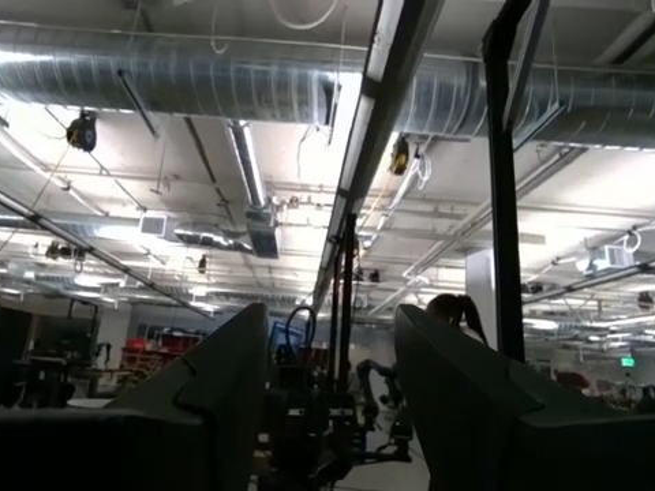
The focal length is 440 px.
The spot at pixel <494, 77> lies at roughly 94cm from the camera.
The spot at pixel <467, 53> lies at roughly 260cm from the camera.
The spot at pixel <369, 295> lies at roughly 544cm from the camera.
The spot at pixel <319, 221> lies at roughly 461cm from the camera.
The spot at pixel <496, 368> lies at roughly 7cm from the camera.
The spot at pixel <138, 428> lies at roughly 4cm from the camera.
